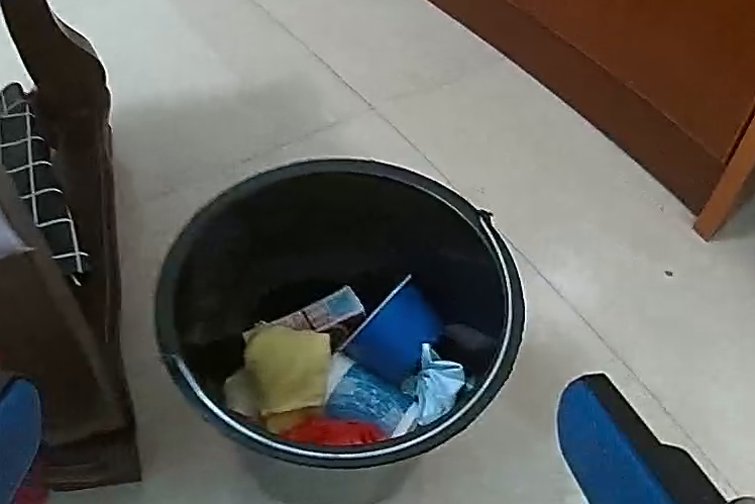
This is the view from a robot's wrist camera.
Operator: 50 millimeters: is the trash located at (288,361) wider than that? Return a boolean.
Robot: True
